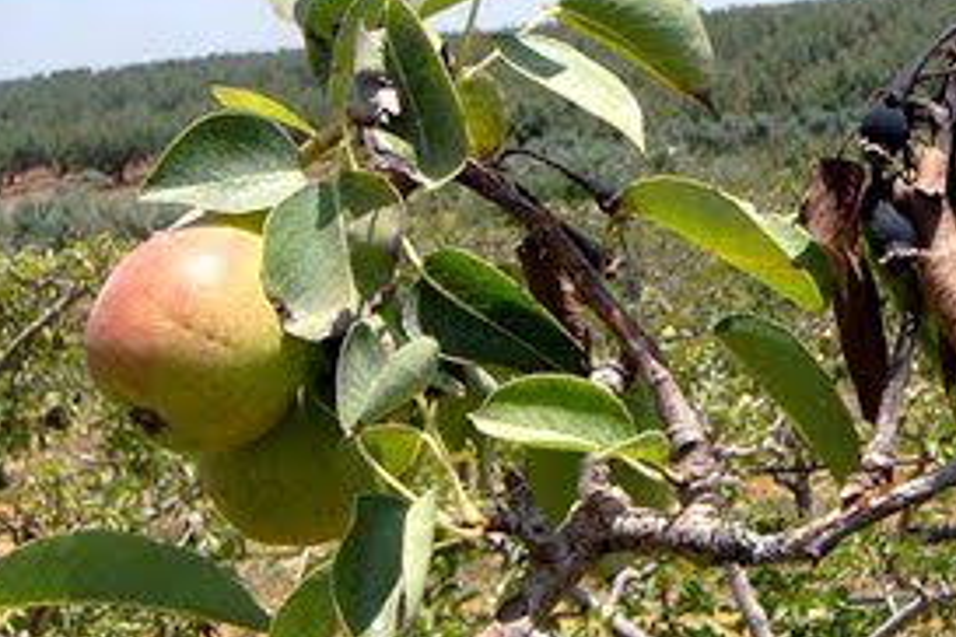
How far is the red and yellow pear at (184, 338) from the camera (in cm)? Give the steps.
Edge pixels: (198, 222), (198, 454)
Actual size ≈ 7.8 cm
Size in pixels = 454 - 222 = 232 px
Focal length ≈ 1950 px
Depth = focal length · actual size / size in pixels = 1950 · 7.8 / 232 = 65.6 cm
